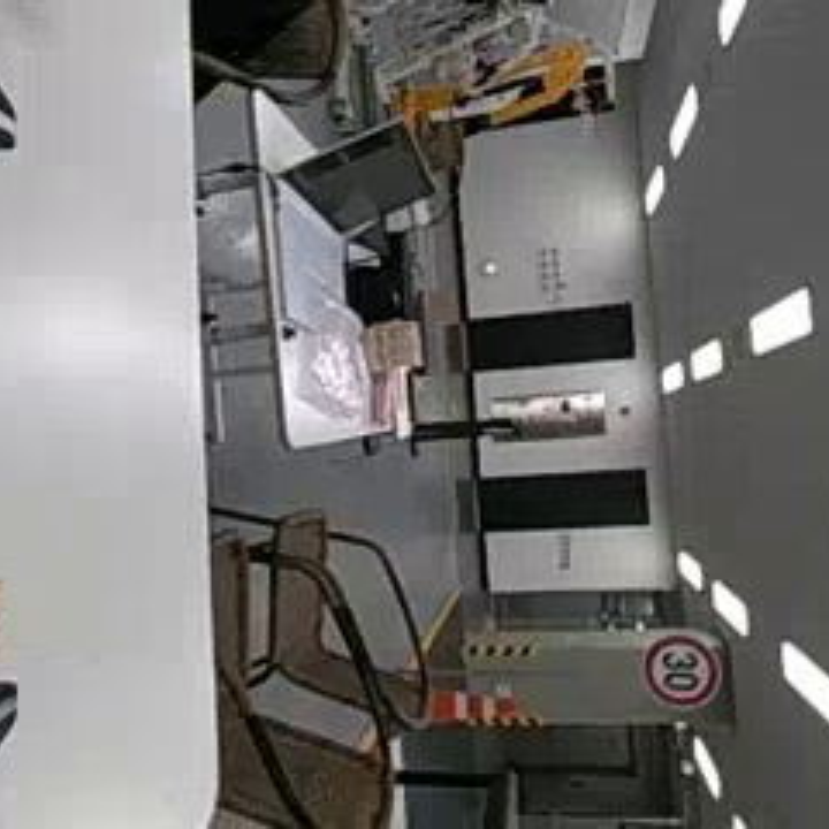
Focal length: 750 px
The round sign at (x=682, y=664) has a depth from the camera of 444.7 centimeters.
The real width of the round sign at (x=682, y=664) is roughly 42.3 centimeters.
